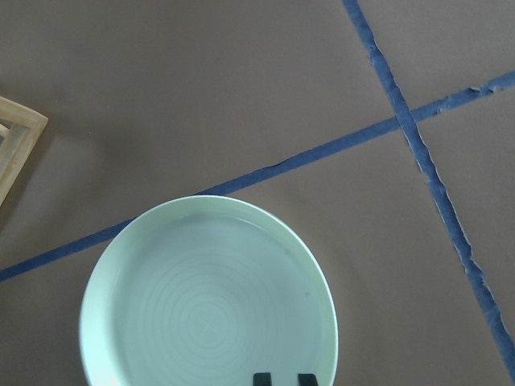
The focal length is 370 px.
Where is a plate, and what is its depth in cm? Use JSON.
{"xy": [210, 298], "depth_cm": 27.8}
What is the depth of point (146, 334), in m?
0.283
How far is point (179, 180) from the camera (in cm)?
30.4
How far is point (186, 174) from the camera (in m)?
0.303
